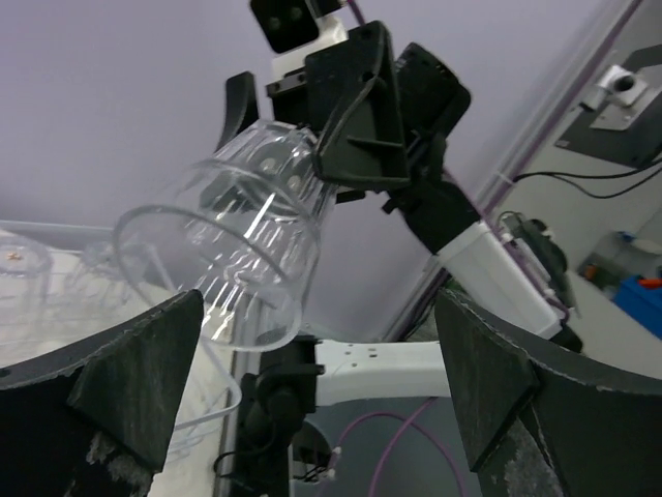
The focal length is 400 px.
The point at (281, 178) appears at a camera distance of 173 mm.
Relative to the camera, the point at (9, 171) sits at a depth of 607 mm.
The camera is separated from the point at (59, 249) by 649 mm.
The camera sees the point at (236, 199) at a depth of 159 mm.
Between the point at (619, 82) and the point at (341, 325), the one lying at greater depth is the point at (341, 325).
